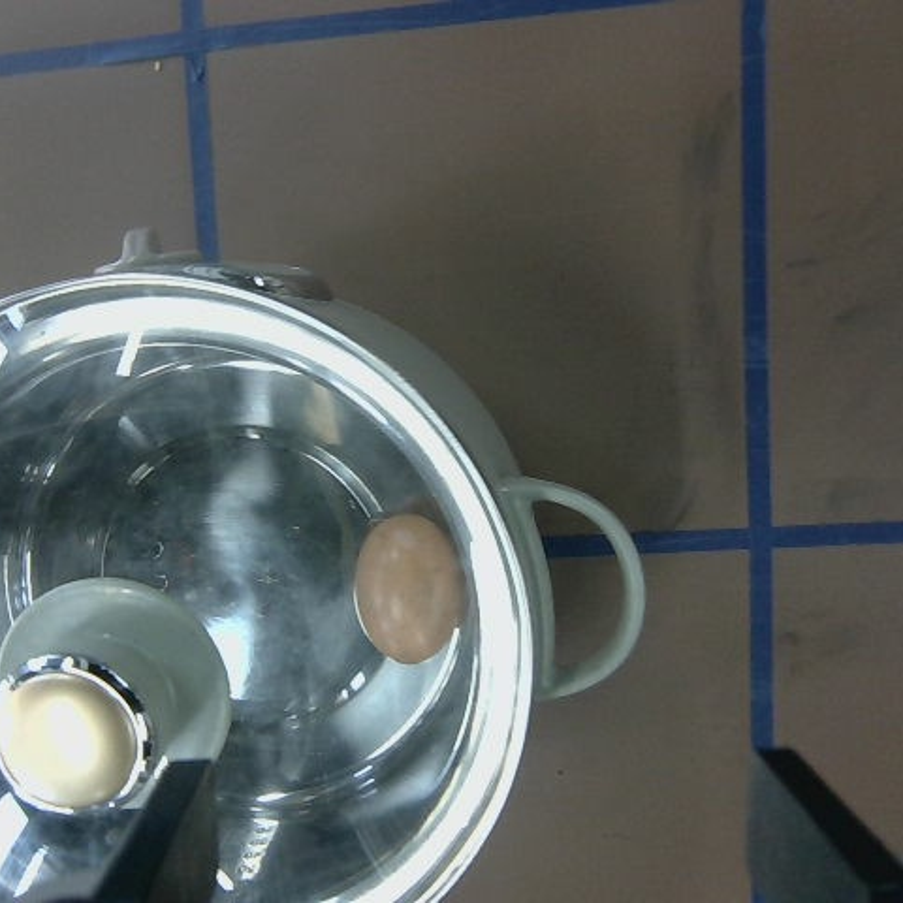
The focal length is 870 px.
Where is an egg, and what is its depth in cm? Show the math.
Pixel: (411, 601)
Edges: (410, 514), (410, 663)
Span in the image = 663 - 514 = 149 px
True span ≈ 5.5 cm
Depth = focal length × true span / span in the image = 870 × 5.5 / 149 = 32.1 cm
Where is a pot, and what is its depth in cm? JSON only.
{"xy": [172, 508], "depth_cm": 34.7}
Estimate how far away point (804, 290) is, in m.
0.368
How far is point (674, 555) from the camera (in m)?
0.387
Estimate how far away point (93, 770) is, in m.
0.213
